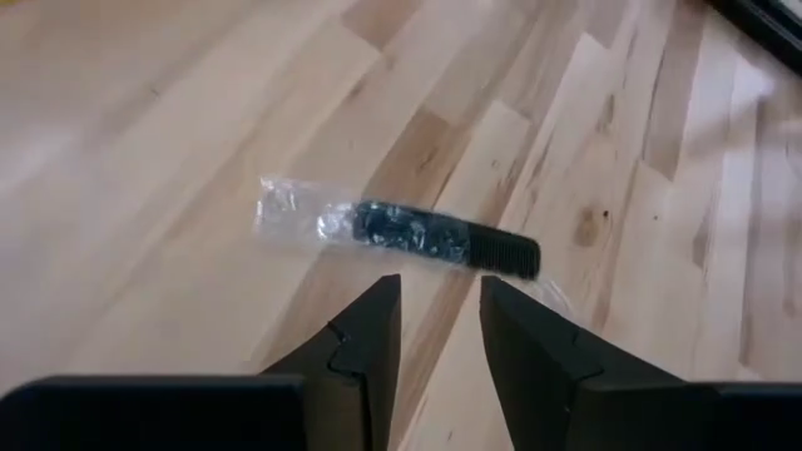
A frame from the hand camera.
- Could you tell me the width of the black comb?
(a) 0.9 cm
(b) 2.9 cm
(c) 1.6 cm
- b
